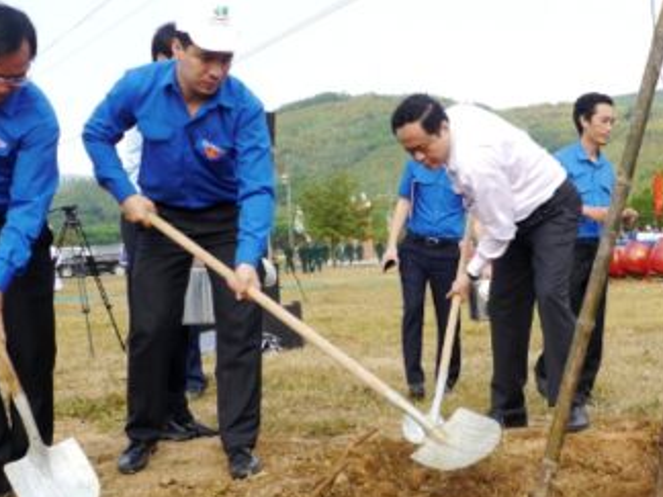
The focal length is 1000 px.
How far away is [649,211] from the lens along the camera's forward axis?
1489 inches

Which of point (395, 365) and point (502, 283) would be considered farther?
point (395, 365)

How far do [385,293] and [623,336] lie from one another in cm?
1021

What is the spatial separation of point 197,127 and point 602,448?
6.57 ft

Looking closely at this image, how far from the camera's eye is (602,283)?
241cm

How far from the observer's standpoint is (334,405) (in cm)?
566

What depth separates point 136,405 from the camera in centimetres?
416

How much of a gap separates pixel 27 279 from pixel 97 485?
33.0 inches

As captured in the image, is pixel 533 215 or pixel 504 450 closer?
pixel 504 450

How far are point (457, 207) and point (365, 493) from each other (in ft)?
10.7

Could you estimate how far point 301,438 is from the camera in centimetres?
466

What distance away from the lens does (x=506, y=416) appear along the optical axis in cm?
475

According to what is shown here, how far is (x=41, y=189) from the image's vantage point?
12.2ft

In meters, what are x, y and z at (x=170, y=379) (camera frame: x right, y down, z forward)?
(-0.75, 0.62, 4.75)

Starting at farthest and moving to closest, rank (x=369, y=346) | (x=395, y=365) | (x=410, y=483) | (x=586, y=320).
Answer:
(x=369, y=346) > (x=395, y=365) > (x=410, y=483) > (x=586, y=320)

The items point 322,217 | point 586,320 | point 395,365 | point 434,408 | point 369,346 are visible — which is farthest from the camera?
point 322,217

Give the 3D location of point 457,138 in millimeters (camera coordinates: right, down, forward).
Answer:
(551, -482, 4357)

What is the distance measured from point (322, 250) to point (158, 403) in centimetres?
3913

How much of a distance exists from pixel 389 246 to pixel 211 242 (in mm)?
2584

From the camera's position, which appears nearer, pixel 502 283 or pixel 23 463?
pixel 23 463

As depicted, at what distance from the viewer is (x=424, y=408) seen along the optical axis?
573 cm

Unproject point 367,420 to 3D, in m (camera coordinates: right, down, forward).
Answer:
(0.18, 0.88, 5.11)

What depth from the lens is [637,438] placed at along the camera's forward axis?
3.81 m
